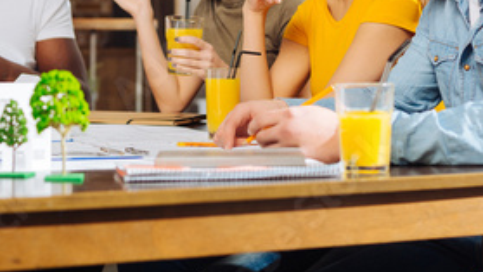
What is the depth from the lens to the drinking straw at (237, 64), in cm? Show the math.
Edges: (229, 77), (259, 51)
Actual size parallel to the image plane ≈ 9.0 cm
Size in pixels = √((259 − 229)² + (77 − 51)²) = 40 px
Focal length ≈ 980 px
Depth = focal length × actual size / size in pixels = 980 × 9.0 / 40 = 220.5 cm
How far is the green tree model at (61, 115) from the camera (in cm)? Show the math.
Edges: (51, 70), (77, 182)
Actual size parallel to the image plane ≈ 13.3 cm
Size in pixels = √((77 − 51)² + (182 − 70)²) = 115 px
Depth = focal length × actual size / size in pixels = 980 × 13.3 / 115 = 113.3 cm
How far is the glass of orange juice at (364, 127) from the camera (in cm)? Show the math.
Edges: (364, 82), (364, 171)
Actual size parallel to the image plane ≈ 10.7 cm
Size in pixels = 171 − 82 = 89 px
Depth = focal length × actual size / size in pixels = 980 × 10.7 / 89 = 117.8 cm
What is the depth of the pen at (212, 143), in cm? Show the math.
Edges: (177, 146), (255, 141)
Actual size parallel to the image plane ≈ 12.8 cm
Size in pixels = √((255 − 177)² + (146 − 141)²) = 78 px
Depth = focal length × actual size / size in pixels = 980 × 12.8 / 78 = 160.8 cm
